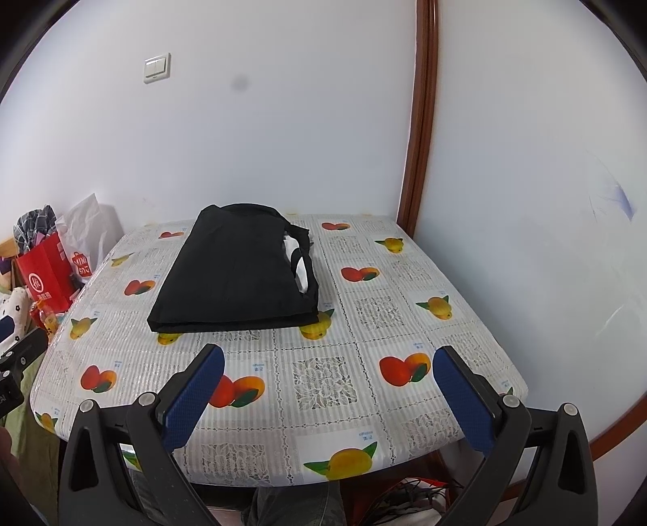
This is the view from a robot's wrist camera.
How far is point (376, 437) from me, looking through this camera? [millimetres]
245 millimetres.
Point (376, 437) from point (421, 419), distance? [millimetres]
65 millimetres.
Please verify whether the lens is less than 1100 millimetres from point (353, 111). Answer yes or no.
Yes.
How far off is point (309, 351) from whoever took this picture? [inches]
13.9 inches.
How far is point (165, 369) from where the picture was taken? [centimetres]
29.7 centimetres.
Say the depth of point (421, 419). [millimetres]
263 millimetres.
